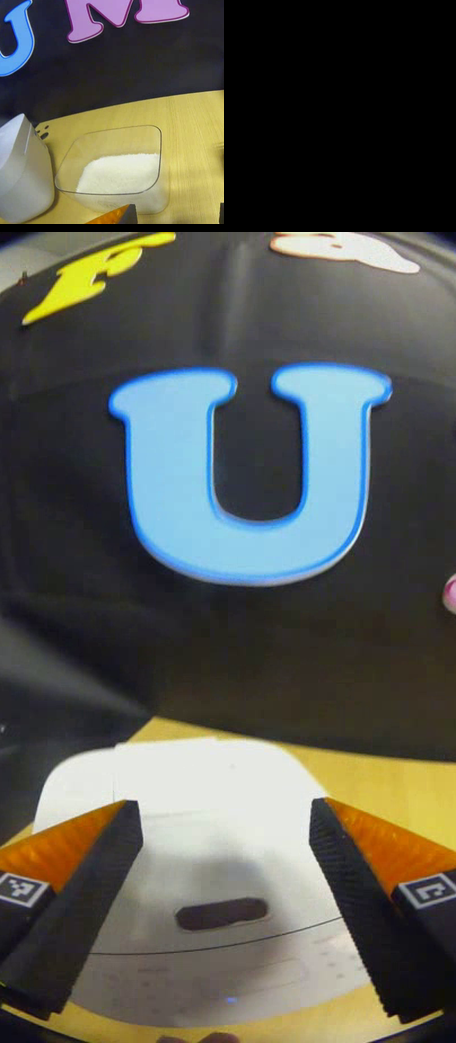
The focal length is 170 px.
**If I'm looking through this camera, how far away is the point at (169, 124)?**
48.0 centimeters.

**Looking at this photo, what's the depth of the point at (148, 193)?**
19.7 centimeters from the camera.

**Tell me how far it is between the point at (148, 193) and the point at (171, 31).**
About 48.7 centimeters apart.

**Does the camera see the point at (171, 31) from a shorter distance than the point at (117, 201)? Yes or no?**
No.

**Please tell me the depth of the point at (39, 180) as seen from the camera.**
Around 34.8 centimeters.

**Okay, the point at (159, 99) versus the point at (193, 194): which one's closer to the camera?**
the point at (193, 194)

